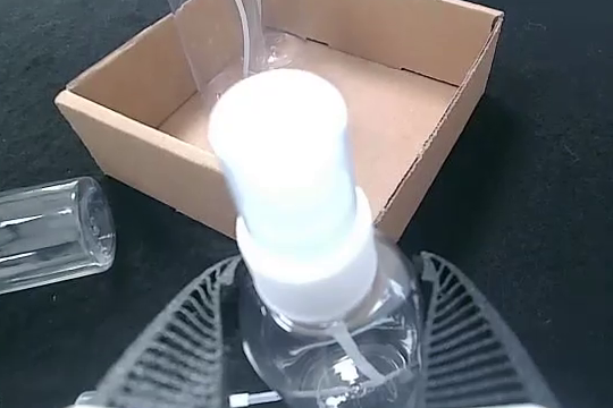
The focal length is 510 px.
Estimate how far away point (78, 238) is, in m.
0.207
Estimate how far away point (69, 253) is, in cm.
20.8
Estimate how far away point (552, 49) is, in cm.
30.7
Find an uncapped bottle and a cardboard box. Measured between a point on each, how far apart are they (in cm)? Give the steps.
Uncapped bottle: pixel (44, 234), depth ≈ 20.7 cm
Cardboard box: pixel (136, 147), depth ≈ 21.6 cm
Difference across the image ≈ 4.8 cm
Depth difference = 21.6 - 20.7 = 0.9 cm
Total distance = √(difference across the image² + depth difference²) = √(4.8² + 0.9²) = 4.9 cm
